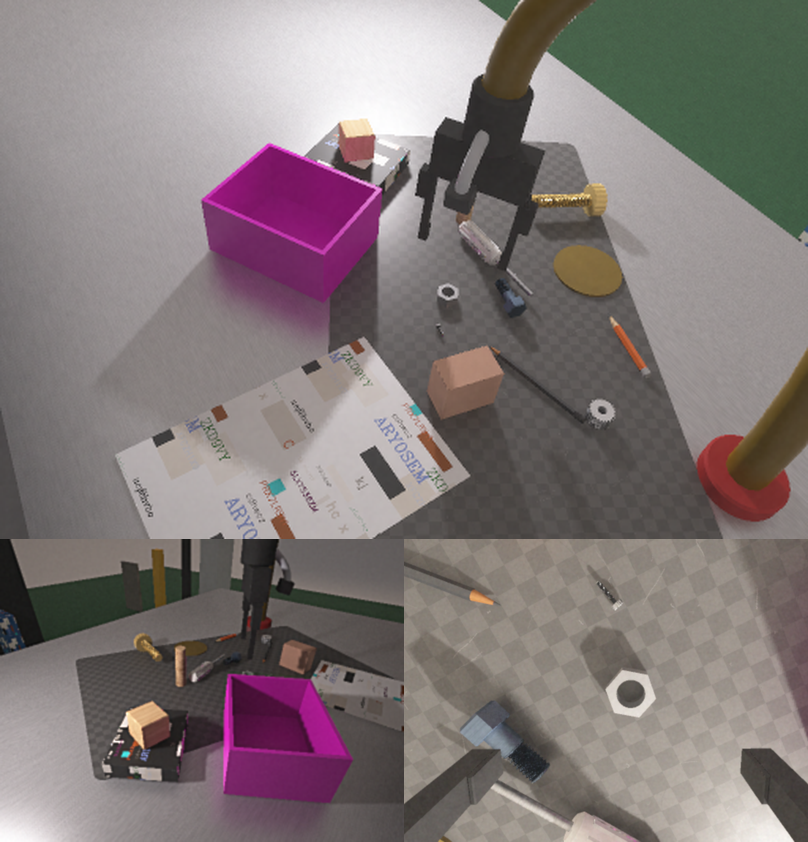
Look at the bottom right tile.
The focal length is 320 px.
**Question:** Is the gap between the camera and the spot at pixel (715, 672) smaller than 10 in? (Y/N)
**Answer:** Y.

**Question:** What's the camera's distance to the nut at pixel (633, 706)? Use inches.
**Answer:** Around 7.4 in.

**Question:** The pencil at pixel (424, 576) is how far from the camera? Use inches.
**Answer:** Around 7.3 in.

